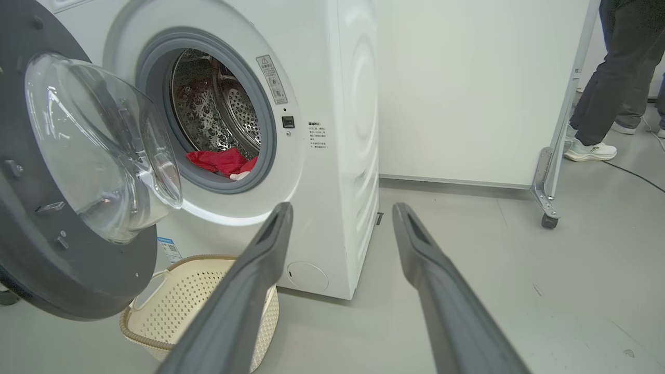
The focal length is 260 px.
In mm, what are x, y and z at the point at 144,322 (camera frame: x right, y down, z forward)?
(-391, 237, 526)

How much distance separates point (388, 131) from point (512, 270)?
0.626m

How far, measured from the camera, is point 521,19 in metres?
0.707

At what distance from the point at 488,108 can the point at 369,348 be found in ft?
2.764

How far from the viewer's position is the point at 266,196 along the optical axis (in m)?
0.554

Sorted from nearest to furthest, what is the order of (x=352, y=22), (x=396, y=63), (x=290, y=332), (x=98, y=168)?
1. (x=98, y=168)
2. (x=352, y=22)
3. (x=290, y=332)
4. (x=396, y=63)

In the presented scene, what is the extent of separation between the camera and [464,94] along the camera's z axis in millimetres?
859

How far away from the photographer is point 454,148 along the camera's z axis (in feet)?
3.178

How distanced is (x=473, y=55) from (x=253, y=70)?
28.55 inches

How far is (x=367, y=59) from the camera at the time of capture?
56.9 centimetres

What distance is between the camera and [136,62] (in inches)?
19.00

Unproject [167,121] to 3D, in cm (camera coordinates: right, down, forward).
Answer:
(-37.1, -19.6, 57.5)

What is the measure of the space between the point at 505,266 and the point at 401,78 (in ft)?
2.267

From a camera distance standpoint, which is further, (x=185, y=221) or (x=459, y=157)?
(x=459, y=157)

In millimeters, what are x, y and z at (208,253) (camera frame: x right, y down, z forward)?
(-341, 124, 706)

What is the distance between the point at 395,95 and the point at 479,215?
547 millimetres

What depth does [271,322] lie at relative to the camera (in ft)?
1.787

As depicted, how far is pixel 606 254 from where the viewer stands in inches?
29.01

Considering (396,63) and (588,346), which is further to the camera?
(396,63)

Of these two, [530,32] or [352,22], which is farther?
[530,32]

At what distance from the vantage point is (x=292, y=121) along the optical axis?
453mm

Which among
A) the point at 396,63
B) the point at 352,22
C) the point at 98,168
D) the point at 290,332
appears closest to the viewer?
the point at 98,168

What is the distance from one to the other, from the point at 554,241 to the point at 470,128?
1.515ft
